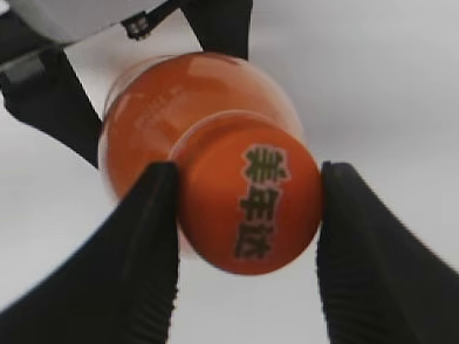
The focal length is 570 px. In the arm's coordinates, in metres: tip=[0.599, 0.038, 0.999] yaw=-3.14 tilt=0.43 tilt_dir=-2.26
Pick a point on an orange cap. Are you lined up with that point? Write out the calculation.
Orange cap: pixel (251, 197)
Where the gripper would land: (251, 210)
Offset right in the picture ~ -0.004 m
Offset up in the picture ~ 0.007 m
Picture right, in the arm's axes = (cos(yaw), sin(yaw)) = (cos(-3.14), sin(-3.14)) = (-1.000, -0.002)
Picture up, in the arm's axes = (-sin(yaw), cos(yaw)) = (0.002, -1.000)
Move = offset right * picture right + offset up * picture up = -0.004 * (-1.000, -0.002) + 0.007 * (0.002, -1.000) = (0.004, -0.007) m
Target = tip + move = (0.599, 0.038) + (0.004, -0.007) = (0.603, 0.031) m
Length of the move = sqrt(0.004**2 + (-0.007)**2) = 0.008 m
Lined up (within 0.02 m)? 0.008 < 0.02, so yes
